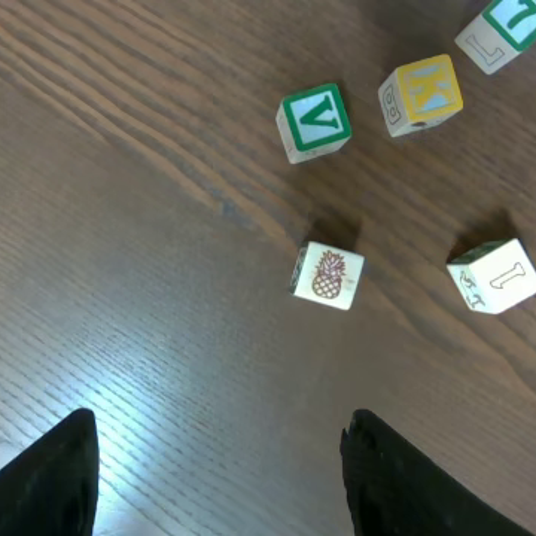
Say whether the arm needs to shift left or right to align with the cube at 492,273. right
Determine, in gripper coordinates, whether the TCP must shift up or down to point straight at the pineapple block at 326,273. down
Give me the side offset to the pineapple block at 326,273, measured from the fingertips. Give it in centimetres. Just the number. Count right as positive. 5.8
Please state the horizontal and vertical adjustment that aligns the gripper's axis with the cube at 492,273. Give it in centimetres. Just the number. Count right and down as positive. (14.4, 4.0)
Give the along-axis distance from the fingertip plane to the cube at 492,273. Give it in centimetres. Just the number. 15.3
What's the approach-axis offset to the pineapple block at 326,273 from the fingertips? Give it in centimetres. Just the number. 15.5
